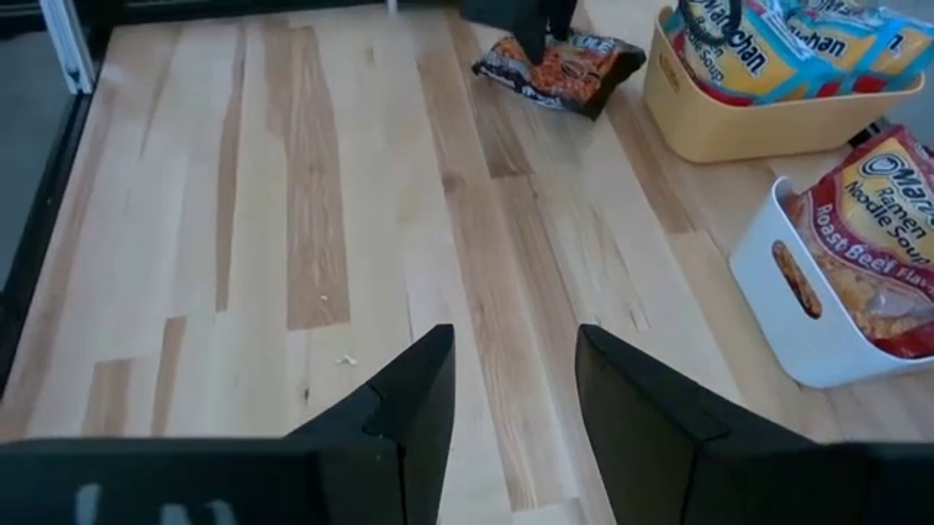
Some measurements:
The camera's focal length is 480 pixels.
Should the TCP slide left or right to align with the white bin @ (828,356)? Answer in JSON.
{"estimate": "right"}
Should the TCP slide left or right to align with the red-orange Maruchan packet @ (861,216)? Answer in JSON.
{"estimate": "right"}
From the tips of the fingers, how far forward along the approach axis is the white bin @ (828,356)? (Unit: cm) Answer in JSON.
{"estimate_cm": 16.4}
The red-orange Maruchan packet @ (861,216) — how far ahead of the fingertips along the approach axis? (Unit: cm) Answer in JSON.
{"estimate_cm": 18.3}
